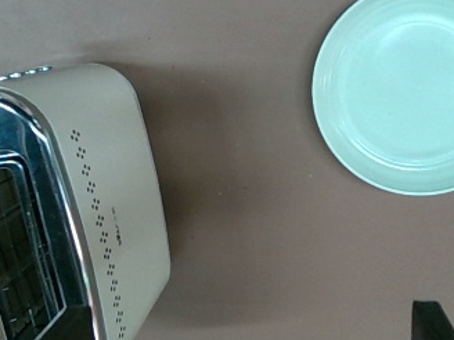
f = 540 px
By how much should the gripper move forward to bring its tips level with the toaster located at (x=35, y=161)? 0.189 meters.
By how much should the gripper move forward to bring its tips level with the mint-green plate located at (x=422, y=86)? 0.341 meters.
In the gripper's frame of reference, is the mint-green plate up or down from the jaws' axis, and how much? Up by 0.057 meters.
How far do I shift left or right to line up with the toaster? Left by 0.158 meters.
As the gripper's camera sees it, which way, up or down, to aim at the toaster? Up.
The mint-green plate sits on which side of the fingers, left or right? Right.
